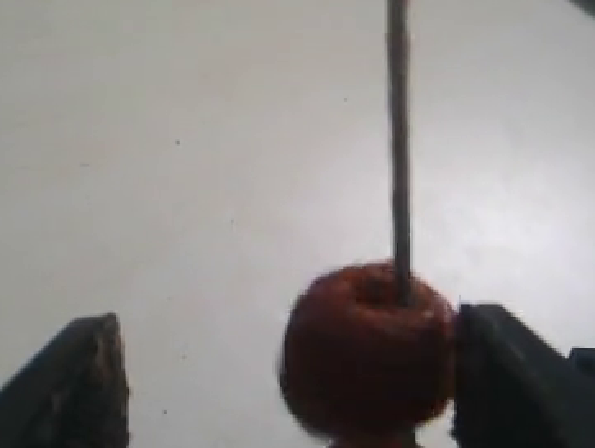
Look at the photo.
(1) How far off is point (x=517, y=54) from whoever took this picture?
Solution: Estimated at 51.9 centimetres.
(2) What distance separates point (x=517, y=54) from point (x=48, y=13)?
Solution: Somewhere around 31.6 centimetres.
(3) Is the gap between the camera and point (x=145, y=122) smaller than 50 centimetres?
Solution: yes
